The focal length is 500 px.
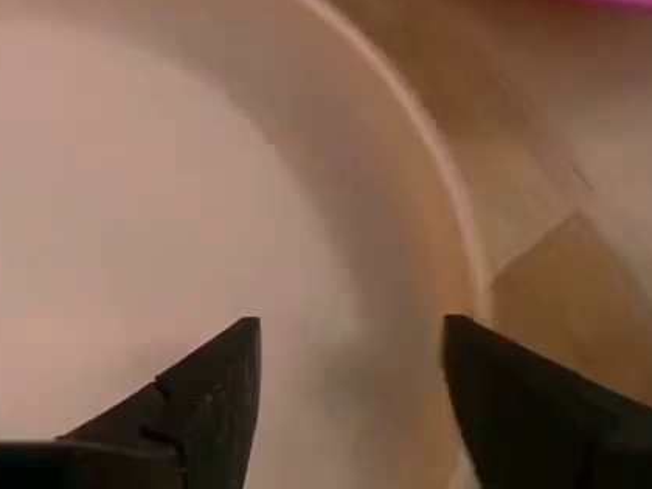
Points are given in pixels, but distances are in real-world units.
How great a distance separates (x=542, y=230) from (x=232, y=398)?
0.083 m

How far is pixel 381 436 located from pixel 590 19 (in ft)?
0.361

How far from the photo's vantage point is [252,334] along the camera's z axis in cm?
9.3

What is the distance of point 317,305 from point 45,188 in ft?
0.251

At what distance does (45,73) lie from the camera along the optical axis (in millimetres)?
124

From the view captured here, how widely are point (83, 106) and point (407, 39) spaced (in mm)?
81

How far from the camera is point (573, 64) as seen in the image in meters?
0.115

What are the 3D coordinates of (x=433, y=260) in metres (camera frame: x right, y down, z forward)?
(0.026, 0.004, 0.122)

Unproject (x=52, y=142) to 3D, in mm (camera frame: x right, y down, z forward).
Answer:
(-70, -26, 126)

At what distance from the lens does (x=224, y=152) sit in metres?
0.123

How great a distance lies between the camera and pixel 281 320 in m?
0.127

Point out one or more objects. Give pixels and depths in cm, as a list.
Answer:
- peach plate (36,204): 12.8 cm

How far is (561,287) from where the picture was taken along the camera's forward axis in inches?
4.78

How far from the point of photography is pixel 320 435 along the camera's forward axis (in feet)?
0.427

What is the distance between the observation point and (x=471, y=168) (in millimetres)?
120
